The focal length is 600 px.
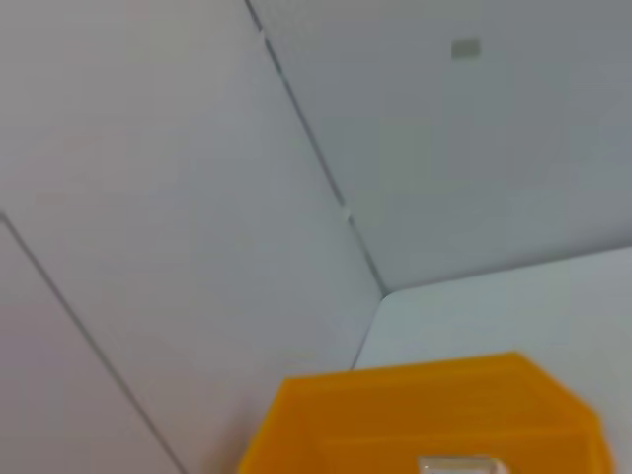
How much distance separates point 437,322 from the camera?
2.237 feet

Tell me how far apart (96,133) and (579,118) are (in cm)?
46.5

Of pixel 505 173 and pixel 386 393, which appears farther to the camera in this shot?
pixel 505 173

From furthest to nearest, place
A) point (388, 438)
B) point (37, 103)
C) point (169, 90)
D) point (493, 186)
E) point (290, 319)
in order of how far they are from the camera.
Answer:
point (493, 186)
point (290, 319)
point (169, 90)
point (388, 438)
point (37, 103)

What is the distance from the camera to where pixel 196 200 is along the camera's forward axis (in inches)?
19.99

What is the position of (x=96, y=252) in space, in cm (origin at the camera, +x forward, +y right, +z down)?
(39.9, -14.1, 0.8)

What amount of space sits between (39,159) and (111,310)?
106mm

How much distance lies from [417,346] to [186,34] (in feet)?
1.303

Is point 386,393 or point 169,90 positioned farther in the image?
point 169,90

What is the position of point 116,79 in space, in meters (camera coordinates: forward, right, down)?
(0.461, -0.147, -0.122)

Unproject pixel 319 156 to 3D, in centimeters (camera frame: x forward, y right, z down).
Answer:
(71.3, 1.2, -9.9)

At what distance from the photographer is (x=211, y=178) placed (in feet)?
1.762

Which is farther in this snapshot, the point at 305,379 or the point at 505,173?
the point at 505,173

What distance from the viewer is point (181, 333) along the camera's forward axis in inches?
17.72

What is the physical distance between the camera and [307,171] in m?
0.709

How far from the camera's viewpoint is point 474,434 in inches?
16.36

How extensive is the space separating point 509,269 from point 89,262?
0.491m

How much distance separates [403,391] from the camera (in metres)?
0.419

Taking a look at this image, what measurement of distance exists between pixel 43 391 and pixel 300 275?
326 mm

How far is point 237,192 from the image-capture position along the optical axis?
1.860ft

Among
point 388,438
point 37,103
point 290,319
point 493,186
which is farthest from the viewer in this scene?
point 493,186

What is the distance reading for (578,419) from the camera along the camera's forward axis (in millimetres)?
388

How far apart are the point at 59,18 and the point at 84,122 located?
7.7 centimetres
